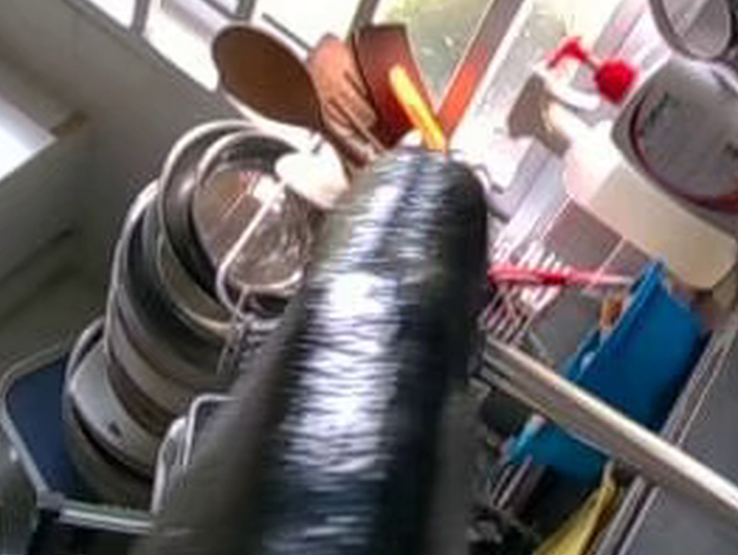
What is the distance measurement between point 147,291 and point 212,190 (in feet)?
0.357

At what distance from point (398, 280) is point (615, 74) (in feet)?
2.306

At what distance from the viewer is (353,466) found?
6.3cm

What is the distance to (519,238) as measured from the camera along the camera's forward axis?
923 mm

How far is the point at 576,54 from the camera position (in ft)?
2.499

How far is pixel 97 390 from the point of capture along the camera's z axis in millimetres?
1158

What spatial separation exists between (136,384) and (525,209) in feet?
1.292

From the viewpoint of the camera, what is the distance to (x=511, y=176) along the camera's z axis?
0.913m

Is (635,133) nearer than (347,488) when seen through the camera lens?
No

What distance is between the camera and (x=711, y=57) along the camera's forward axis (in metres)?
0.731

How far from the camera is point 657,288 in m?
0.686

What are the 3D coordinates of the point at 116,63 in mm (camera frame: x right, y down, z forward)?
(-246, -215, 1183)

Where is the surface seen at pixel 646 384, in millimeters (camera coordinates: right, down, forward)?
(170, 66, 682)

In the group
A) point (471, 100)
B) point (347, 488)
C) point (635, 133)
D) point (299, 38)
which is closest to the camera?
point (347, 488)

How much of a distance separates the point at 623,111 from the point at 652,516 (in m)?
0.274

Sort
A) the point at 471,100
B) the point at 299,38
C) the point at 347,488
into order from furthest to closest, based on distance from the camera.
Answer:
the point at 299,38, the point at 471,100, the point at 347,488

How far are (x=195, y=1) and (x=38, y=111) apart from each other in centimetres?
22.8

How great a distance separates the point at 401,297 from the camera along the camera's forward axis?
0.072 metres

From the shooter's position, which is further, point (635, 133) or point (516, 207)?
point (516, 207)

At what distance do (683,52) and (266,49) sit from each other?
32.0cm

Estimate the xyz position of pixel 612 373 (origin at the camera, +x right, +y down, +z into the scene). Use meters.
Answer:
(0.148, 0.058, 0.674)

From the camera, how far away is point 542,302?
2.952ft
